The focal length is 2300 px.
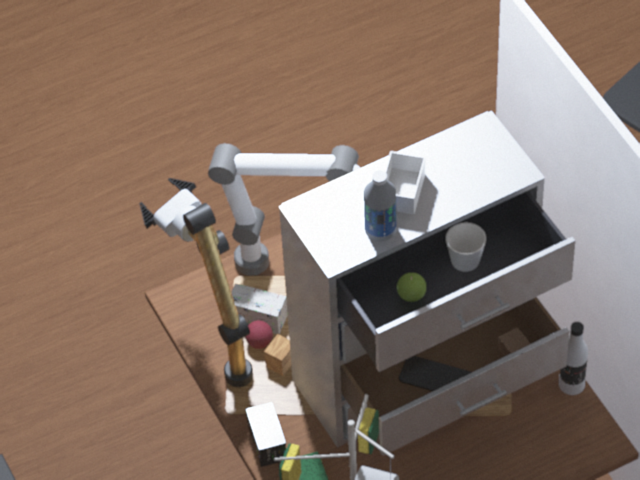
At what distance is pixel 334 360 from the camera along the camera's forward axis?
4.994m

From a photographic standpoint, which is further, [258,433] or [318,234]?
[258,433]

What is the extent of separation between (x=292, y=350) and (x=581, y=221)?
31.14 inches

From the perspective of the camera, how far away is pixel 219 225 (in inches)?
259.86

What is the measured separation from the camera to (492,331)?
5.233m

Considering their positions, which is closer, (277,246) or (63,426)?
(277,246)

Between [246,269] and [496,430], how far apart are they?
29.20 inches

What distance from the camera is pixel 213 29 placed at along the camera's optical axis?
706.7 cm

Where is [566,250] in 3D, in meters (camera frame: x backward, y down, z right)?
(-4.823, 0.022, 0.517)

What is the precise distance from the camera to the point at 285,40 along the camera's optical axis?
7.029m

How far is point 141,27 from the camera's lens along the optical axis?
23.237 ft

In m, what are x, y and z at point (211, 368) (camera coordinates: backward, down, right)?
(-5.418, 0.303, -0.256)

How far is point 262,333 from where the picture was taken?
17.706ft

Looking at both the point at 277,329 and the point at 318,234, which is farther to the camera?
the point at 277,329

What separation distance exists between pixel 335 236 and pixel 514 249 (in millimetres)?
421

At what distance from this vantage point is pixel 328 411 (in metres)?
5.206

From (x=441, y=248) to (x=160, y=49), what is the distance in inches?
88.83
